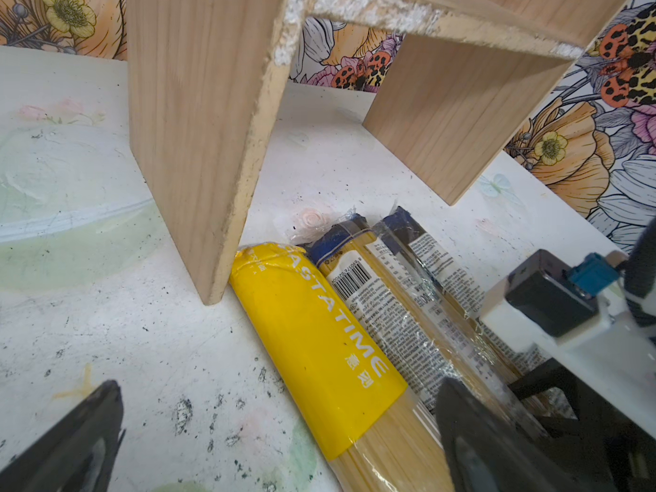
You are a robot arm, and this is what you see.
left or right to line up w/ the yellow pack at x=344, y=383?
Right.
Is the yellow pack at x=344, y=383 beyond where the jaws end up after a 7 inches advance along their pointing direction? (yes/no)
no
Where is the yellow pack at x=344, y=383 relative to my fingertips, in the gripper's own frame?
Right: 1.8 inches, then down: 4.0 inches, then forward: 3.3 inches.
